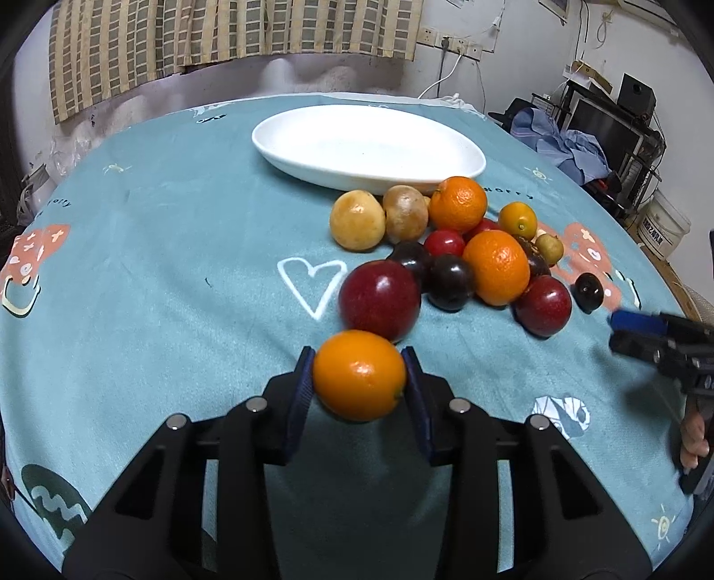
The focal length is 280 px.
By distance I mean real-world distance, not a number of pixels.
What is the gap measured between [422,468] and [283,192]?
220 mm

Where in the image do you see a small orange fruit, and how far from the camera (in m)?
[359, 376], 0.093 m

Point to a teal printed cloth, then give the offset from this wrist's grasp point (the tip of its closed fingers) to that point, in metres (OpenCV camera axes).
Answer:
[178,232], offset (-0.135, -0.073, 0.043)

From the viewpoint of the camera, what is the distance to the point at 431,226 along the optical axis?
198mm

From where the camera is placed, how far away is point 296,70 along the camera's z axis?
780 millimetres

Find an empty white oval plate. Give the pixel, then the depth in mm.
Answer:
(366, 147), 295 mm

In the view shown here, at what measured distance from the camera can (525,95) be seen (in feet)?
3.210

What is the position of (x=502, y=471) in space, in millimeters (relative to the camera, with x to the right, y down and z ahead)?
(67, 86, 90)

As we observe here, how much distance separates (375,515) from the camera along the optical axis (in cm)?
8.0

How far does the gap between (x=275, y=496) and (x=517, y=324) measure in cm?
16.2

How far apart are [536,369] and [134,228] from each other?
30.9cm

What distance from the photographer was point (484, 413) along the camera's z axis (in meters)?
0.070

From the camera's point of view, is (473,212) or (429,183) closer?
(473,212)

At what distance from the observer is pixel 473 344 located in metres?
0.139

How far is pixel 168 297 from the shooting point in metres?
0.136

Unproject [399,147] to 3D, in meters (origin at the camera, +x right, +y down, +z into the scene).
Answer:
(0.053, -0.168, 0.307)

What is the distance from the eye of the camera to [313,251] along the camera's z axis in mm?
175

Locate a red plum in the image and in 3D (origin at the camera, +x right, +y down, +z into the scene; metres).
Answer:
(379, 300), at (0.010, 0.007, 0.119)

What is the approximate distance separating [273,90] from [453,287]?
1.061m

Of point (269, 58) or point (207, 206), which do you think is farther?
point (269, 58)

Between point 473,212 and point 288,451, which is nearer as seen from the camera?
point 288,451
